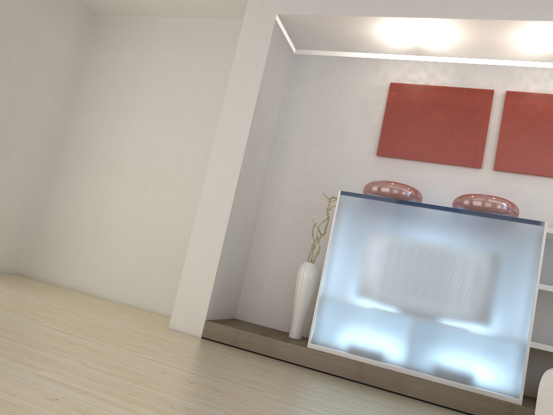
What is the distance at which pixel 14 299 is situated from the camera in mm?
4240

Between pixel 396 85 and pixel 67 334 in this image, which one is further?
pixel 396 85

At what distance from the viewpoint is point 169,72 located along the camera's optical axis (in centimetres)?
596

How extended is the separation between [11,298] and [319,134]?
11.1 feet

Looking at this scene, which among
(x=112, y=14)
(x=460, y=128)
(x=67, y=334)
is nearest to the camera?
(x=67, y=334)

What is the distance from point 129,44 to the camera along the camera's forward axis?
246 inches

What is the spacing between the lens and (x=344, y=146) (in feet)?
16.6

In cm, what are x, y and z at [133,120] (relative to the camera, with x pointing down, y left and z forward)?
(-108, 179, 598)

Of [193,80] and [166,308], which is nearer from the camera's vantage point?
[166,308]

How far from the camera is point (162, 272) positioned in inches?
214

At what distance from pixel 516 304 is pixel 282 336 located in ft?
6.54

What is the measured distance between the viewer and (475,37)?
14.6ft

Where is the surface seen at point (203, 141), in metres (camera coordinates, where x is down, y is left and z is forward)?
(-0.78, 0.86, 5.62)

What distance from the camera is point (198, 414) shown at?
2276 millimetres

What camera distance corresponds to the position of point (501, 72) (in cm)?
471

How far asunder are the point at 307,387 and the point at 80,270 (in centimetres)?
361

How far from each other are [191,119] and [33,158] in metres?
2.10

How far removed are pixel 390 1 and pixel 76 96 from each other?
13.7ft

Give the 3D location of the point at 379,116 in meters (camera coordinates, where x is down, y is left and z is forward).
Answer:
(-0.94, -1.07, 5.00)

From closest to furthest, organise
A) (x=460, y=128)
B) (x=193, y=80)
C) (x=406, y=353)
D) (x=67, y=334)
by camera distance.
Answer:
(x=67, y=334), (x=406, y=353), (x=460, y=128), (x=193, y=80)

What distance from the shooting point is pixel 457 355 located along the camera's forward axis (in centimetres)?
373

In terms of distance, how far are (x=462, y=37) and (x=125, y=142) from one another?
3.98 m

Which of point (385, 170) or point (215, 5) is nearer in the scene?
point (385, 170)
